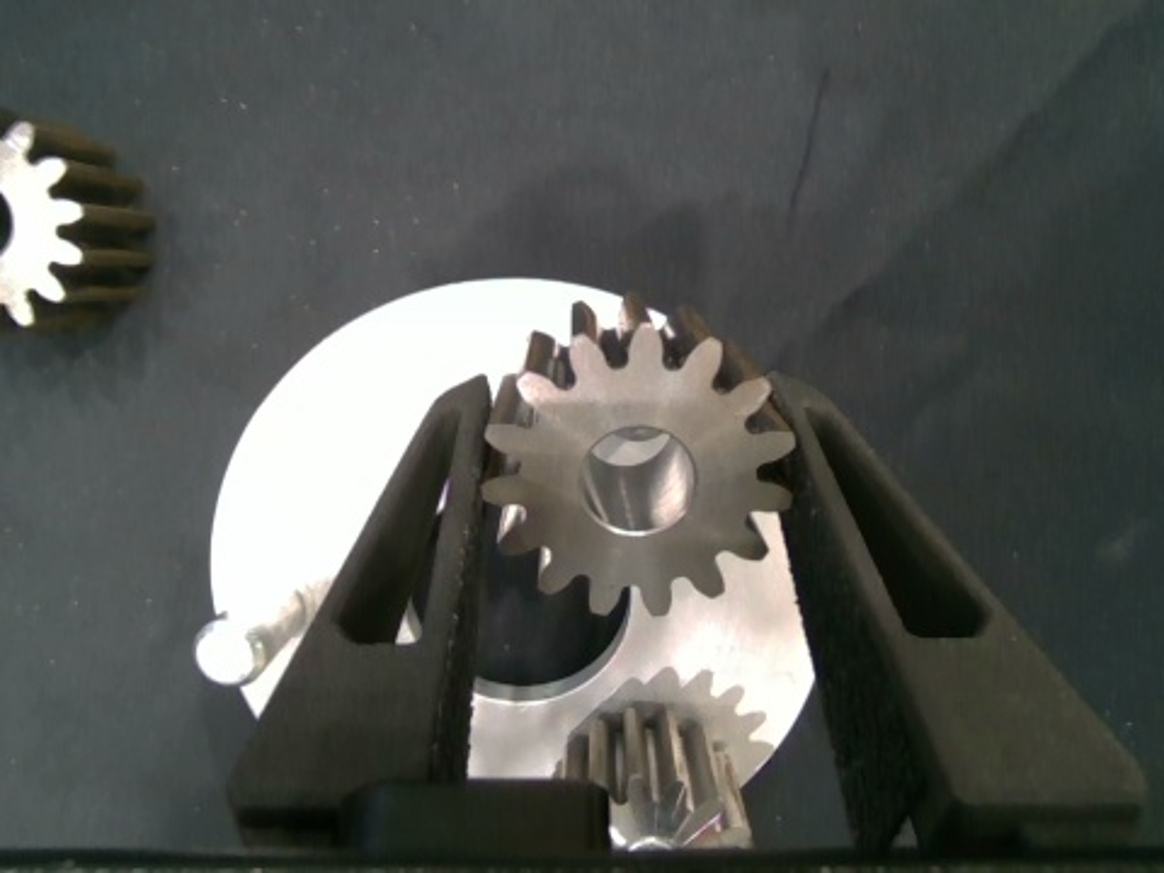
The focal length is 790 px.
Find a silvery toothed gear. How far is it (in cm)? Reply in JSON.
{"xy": [10, 214], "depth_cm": 15.5}
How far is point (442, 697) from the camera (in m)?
0.07
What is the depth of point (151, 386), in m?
0.18
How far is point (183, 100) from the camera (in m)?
0.16
